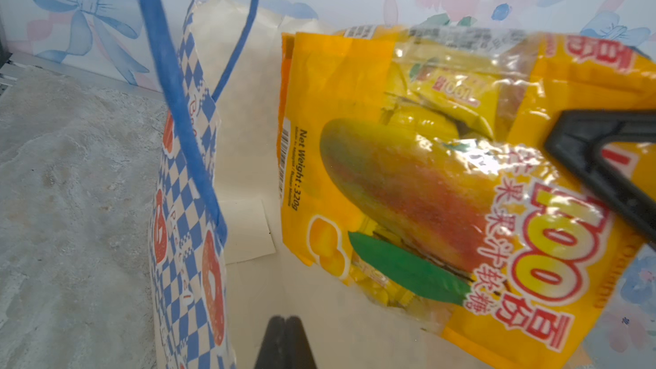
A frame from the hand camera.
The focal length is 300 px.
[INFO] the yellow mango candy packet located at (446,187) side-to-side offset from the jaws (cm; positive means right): 6
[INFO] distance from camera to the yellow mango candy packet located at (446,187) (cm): 12
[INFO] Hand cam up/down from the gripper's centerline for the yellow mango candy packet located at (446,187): up
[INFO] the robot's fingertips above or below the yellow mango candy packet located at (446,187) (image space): below
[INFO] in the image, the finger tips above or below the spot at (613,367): above
